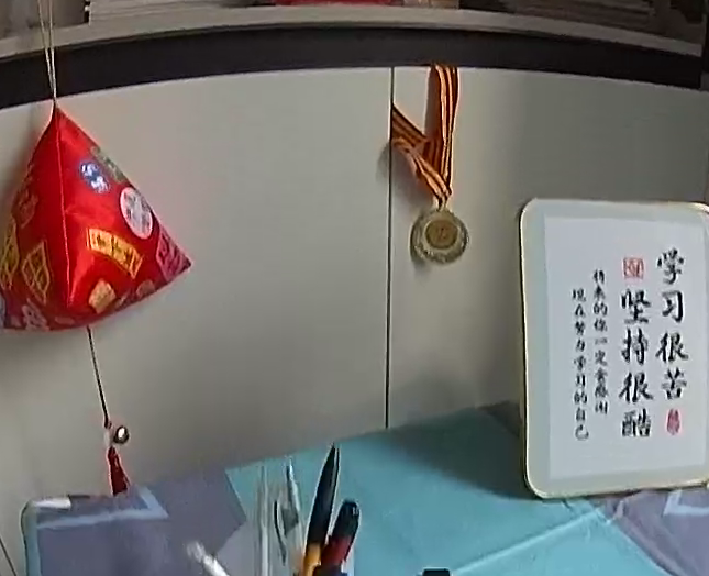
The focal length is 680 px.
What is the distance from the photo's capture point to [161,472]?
0.755 m

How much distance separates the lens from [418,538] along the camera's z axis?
1.521 ft

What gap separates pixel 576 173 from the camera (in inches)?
32.48

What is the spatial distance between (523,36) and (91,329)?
1.928 ft

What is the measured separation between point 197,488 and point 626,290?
15.05 inches

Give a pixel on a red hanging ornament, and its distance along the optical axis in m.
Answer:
(79, 245), 0.500 m

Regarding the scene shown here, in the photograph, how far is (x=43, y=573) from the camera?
42.2 cm

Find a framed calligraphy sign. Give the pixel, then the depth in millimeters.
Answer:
(622, 344), 510 millimeters

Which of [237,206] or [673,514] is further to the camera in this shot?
[237,206]

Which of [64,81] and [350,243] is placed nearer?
[64,81]

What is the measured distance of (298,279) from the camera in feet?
2.427

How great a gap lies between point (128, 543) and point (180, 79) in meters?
0.425

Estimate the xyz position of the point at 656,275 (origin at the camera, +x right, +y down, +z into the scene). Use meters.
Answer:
(0.246, -0.018, 0.516)

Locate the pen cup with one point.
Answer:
[292,568]

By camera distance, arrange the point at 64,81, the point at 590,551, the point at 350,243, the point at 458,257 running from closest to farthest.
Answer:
the point at 590,551 → the point at 64,81 → the point at 350,243 → the point at 458,257

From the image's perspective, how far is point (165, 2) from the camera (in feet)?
2.107

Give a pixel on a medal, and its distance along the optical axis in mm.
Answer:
(440, 234), 771 mm

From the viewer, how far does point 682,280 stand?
517mm

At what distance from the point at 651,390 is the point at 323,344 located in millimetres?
387

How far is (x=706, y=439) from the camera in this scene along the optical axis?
1.672ft

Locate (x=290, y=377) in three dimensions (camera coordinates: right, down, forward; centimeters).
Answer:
(-7.4, 10.3, 77.8)
